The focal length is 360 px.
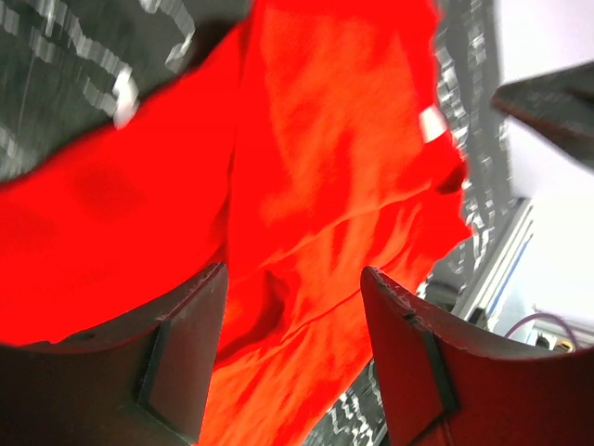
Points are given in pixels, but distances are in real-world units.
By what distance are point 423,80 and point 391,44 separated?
8.1 centimetres

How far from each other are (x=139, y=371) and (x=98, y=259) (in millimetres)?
94

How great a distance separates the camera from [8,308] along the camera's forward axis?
129 millimetres

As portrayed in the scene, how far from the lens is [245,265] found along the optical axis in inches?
7.18

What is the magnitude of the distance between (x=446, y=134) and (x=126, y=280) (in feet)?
0.944

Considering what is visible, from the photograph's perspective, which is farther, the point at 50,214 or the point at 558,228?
the point at 558,228

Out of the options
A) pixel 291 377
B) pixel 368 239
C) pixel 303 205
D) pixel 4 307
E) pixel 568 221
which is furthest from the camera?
pixel 568 221

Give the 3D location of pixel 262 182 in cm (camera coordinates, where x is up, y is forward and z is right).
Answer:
(2.2, 18.3, -1.8)

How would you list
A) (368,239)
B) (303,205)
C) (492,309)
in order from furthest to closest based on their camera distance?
1. (492,309)
2. (368,239)
3. (303,205)

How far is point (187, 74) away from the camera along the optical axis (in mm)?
160

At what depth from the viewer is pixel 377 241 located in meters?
0.280

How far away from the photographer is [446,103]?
332 millimetres

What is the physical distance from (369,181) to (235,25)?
123 mm

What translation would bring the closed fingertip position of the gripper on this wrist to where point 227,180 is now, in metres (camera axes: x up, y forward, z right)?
(0.041, 0.023, -0.032)

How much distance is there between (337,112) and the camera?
0.212m

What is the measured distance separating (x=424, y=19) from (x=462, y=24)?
8.9cm

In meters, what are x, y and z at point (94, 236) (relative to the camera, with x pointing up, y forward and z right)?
(-0.004, 0.143, -0.082)

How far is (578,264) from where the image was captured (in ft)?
1.955

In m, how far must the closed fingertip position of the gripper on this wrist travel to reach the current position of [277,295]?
0.070

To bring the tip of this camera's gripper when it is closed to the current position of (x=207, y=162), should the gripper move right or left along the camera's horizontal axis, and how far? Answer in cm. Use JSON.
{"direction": "left", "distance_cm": 3.9}

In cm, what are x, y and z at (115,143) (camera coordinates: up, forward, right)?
(3.3, 14.1, -7.2)

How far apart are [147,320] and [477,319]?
0.484 m

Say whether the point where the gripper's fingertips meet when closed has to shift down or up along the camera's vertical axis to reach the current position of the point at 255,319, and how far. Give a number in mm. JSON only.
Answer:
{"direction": "down", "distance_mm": 35}

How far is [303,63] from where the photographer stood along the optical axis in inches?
7.33

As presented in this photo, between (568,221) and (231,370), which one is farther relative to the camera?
(568,221)

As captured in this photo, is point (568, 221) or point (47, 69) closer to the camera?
point (47, 69)

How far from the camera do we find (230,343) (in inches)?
7.98
